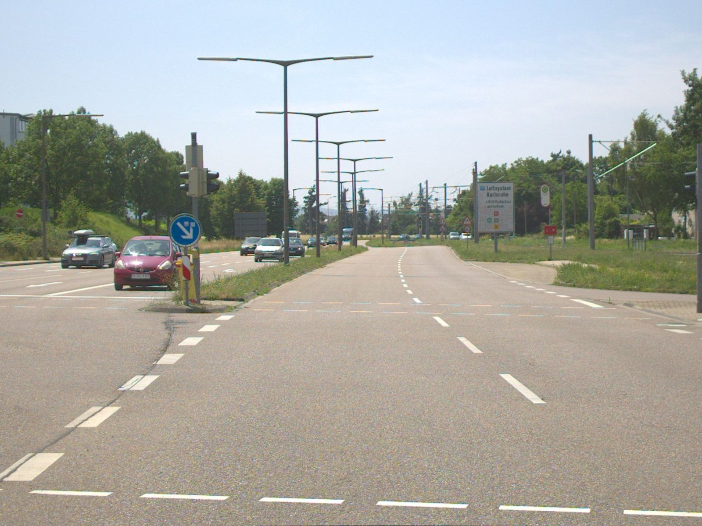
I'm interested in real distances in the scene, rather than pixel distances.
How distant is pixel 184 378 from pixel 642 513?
8586mm

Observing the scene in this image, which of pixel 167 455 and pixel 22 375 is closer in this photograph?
pixel 167 455

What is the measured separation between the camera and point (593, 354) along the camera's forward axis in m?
19.6

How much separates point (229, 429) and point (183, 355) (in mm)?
7618

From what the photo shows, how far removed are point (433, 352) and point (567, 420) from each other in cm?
747

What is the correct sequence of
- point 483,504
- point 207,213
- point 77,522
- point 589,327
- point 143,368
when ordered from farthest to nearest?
point 207,213
point 589,327
point 143,368
point 483,504
point 77,522

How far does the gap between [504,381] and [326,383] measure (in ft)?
6.23

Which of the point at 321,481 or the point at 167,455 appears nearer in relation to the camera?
the point at 321,481

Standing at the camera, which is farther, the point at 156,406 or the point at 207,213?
the point at 207,213

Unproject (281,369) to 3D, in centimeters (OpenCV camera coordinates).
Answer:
(-81, 122, 1740)

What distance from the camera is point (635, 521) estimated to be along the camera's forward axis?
8130 mm

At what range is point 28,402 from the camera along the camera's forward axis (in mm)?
13801

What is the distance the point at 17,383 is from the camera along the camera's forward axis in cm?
1552

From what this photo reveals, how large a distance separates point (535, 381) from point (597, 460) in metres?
5.62

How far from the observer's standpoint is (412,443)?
36.5 ft

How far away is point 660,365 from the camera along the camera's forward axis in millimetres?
18140

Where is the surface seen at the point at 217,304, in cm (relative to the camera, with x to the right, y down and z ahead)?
(-266, 83, 3013)

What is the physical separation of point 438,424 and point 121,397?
11.7ft

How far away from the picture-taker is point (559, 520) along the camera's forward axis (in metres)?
8.08

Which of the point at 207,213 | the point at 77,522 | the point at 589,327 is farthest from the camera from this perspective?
the point at 207,213

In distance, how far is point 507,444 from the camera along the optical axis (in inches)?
437

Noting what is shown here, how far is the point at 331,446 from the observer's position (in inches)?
433

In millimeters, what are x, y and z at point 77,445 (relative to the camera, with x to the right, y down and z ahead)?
(-1980, 1313, 10901)
